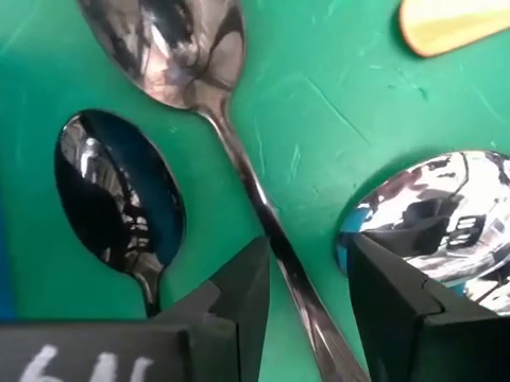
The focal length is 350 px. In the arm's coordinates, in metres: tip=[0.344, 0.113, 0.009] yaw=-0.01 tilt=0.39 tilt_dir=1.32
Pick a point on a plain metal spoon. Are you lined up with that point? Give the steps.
Plain metal spoon: pixel (183, 53)
Spot straight below the gripper: (300, 249)
Offset right in the image ≈ -0.038 m
Offset up in the image ≈ 0.059 m
Image right, in the arm's axes = (cos(yaw), sin(yaw)) = (cos(-0.01), sin(-0.01)) = (1.000, -0.010)
Image up, in the arm's axes = (-sin(yaw), cos(yaw)) = (0.010, 1.000)
Move = offset right * image right + offset up * image up = -0.038 * (1.000, -0.010) + 0.059 * (0.010, 1.000) = (-0.037, 0.059) m
Goal = tip + move = (0.344, 0.113) + (-0.037, 0.059) = (0.307, 0.172) m
Distance to move = sqrt((-0.037)^2 + 0.059^2) = 0.070 m
Lined up (within 0.02 m)? 0.070 >= 0.02, so no
